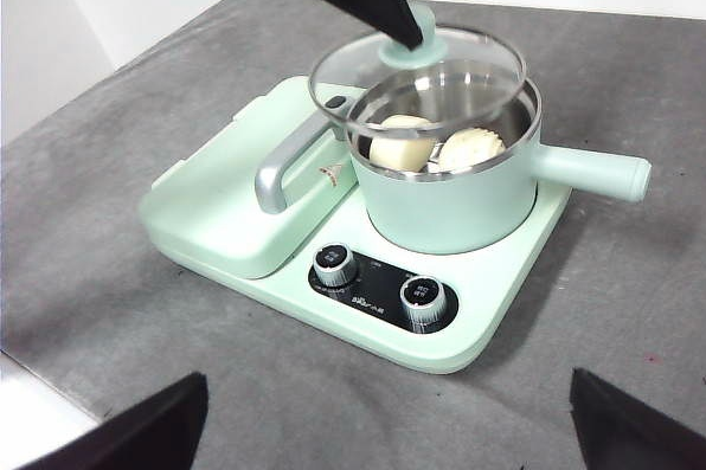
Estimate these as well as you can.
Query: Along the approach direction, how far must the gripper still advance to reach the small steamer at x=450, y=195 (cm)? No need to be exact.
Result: 28 cm
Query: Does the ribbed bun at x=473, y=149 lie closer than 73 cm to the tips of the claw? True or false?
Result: true
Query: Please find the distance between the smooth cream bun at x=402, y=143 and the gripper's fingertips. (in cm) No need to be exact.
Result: 34 cm
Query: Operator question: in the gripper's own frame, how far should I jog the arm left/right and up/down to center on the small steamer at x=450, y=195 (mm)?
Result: right: 45 mm, down: 26 mm
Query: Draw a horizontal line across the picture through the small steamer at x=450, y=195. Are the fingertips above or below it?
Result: below
